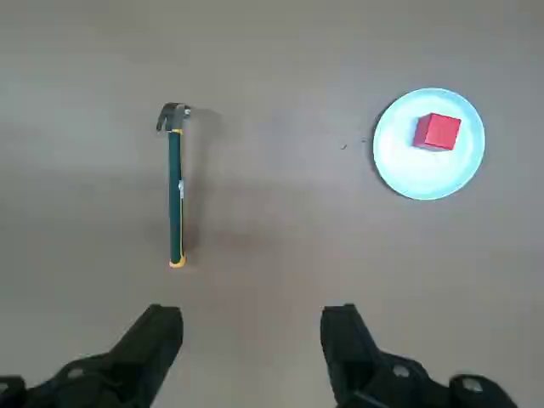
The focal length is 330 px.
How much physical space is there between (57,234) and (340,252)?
1.720 feet

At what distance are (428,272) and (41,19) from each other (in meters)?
0.807

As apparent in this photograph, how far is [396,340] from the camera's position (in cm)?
61.5

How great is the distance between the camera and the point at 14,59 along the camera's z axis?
0.566 m

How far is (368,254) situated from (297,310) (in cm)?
16.8

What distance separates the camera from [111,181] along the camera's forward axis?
589 millimetres

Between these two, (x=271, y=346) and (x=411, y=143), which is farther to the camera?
(x=271, y=346)

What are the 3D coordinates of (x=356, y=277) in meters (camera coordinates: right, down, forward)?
(0.150, 0.128, 0.600)

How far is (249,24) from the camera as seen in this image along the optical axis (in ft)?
1.789

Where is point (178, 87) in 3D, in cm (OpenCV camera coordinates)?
(-16.5, -20.6, 56.4)

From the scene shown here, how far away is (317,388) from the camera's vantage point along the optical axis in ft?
2.084

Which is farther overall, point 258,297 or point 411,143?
point 258,297

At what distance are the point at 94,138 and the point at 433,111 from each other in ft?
1.932

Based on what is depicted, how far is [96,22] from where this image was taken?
553 mm

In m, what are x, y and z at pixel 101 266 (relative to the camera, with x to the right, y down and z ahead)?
(-0.325, 0.111, 0.613)

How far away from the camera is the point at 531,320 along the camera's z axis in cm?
60.0

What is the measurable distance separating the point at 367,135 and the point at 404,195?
0.396 feet

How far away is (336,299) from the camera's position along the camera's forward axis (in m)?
0.606

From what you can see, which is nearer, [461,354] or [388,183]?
[388,183]

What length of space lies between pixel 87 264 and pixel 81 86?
323 millimetres

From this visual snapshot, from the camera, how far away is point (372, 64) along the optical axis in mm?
549
